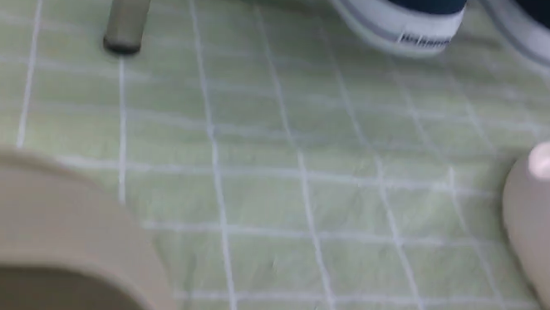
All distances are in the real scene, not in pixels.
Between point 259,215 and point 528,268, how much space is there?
0.491ft

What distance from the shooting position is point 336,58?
0.517 metres

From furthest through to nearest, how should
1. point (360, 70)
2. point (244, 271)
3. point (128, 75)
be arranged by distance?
point (360, 70), point (128, 75), point (244, 271)

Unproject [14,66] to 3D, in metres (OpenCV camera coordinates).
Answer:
(-0.139, -0.047, 0.410)

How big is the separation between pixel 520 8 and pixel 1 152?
0.977 feet

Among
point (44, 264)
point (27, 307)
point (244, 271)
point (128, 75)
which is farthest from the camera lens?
point (128, 75)

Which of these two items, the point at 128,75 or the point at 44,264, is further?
the point at 128,75

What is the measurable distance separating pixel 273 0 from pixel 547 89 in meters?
0.223

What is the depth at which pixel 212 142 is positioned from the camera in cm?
41.0

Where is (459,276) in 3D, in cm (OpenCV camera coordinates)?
(9.6, 6.3, 39.0)

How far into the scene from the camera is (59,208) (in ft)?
0.853

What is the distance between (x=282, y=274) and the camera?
35.6 centimetres

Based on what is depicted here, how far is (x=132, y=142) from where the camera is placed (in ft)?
1.286

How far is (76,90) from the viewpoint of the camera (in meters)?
0.411

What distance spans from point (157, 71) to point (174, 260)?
14.3 cm

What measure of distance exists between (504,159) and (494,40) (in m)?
0.166

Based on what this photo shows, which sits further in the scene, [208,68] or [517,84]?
[517,84]

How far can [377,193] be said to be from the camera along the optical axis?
42.0 centimetres

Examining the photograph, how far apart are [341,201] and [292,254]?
0.173 feet

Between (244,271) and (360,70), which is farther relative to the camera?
(360,70)

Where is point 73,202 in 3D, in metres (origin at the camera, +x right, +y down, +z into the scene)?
(-0.071, 0.017, 0.270)

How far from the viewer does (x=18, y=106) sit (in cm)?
38.7

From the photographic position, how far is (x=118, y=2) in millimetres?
433
